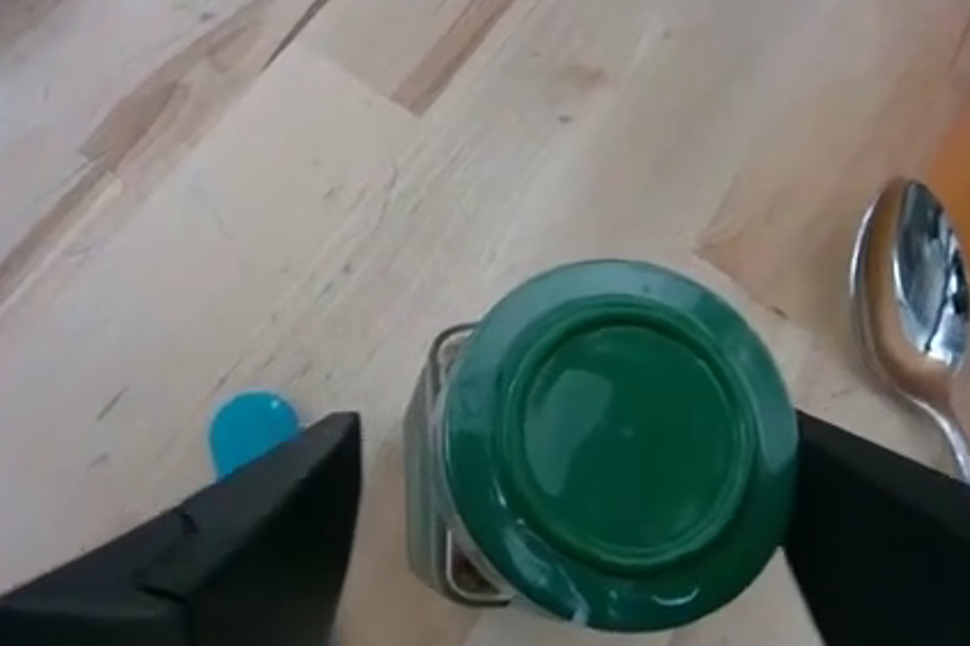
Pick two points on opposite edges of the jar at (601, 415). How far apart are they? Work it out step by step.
Real size ≈ 4.4 cm
Opposite edges: (591, 627), (609, 260)
Size in the image = √((609 - 591)² + (627 - 260)²) = 367 px
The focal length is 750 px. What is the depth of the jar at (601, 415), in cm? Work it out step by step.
Distance = focal length × real size / size in the image = 750 × 4.4 / 367 = 9.0 cm
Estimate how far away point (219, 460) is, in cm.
17.9
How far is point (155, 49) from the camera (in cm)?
20.7
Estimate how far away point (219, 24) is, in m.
0.213
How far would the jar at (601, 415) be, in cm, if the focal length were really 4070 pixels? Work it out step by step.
Distance = focal length × real size / size in the image = 4070 × 4.4 / 367 = 48.8 cm
